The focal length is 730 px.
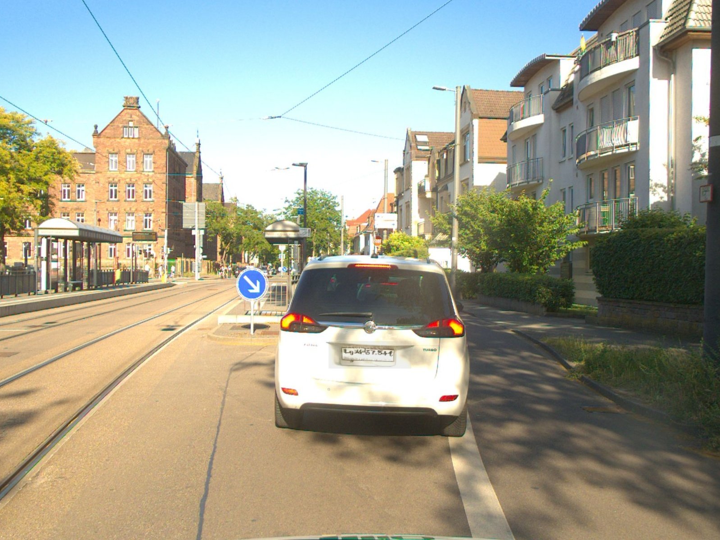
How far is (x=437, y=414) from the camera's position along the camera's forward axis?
22.6 ft

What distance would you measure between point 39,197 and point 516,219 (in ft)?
140

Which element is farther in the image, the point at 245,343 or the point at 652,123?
the point at 652,123

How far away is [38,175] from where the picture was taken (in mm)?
54838

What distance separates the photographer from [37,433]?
658 cm

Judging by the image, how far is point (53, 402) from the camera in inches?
319

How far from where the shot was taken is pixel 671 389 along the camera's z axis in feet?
26.3

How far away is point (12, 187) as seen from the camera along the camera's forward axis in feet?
170

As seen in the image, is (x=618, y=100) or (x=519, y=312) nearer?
(x=519, y=312)

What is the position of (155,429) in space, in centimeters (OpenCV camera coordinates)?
(-193, 143, 680)

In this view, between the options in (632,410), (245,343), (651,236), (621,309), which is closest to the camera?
(632,410)

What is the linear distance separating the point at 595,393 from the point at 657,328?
7.67 metres

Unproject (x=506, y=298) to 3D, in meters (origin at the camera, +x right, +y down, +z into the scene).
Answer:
(5.50, 1.01, 27.54)

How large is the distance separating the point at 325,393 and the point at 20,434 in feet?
9.36

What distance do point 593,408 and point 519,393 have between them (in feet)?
3.48

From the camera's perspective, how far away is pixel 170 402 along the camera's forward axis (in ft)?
26.7

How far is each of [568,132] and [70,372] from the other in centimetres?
2832

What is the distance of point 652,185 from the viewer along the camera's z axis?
25238 mm

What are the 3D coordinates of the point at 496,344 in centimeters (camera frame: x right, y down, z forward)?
(287, 149, 1546)

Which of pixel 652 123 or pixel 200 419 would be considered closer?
pixel 200 419

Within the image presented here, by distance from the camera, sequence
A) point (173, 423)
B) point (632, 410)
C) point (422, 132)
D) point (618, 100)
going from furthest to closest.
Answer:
point (422, 132) > point (618, 100) > point (632, 410) > point (173, 423)

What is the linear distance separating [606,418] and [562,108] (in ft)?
92.8

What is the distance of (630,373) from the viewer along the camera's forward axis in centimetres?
1026
